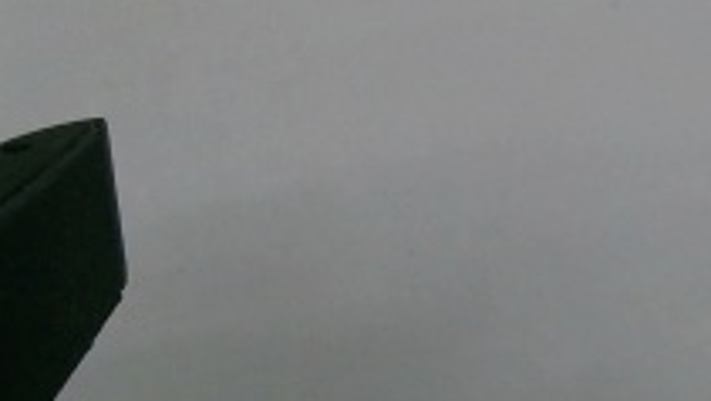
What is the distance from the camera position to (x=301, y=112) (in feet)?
0.60

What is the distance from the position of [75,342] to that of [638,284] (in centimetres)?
12.5

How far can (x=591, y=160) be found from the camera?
18.2 centimetres

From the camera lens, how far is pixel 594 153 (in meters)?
0.18

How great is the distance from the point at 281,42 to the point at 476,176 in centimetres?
6.3

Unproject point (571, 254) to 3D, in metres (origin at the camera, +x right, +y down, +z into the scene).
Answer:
(0.051, 0.013, 0.168)

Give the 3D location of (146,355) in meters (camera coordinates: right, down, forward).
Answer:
(-0.040, 0.030, 0.150)

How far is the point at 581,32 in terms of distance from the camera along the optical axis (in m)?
0.20

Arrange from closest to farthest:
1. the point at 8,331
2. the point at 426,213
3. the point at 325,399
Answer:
the point at 8,331, the point at 325,399, the point at 426,213

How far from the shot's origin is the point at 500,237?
169 millimetres

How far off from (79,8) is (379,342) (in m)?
0.12

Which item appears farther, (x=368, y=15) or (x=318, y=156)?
(x=368, y=15)

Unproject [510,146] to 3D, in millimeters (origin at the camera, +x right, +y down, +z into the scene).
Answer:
(40, -14, 182)

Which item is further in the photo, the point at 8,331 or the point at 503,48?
the point at 503,48

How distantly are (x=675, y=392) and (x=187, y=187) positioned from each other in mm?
116

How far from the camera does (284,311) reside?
0.16 metres

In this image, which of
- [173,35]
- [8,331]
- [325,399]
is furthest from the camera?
[173,35]

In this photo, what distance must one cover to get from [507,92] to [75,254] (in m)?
0.13

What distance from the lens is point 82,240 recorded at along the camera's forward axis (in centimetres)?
8.5

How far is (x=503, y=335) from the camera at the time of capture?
157 mm

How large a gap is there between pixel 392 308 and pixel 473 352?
1.9 cm

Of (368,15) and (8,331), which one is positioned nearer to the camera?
(8,331)

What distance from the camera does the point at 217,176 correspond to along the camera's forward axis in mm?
172
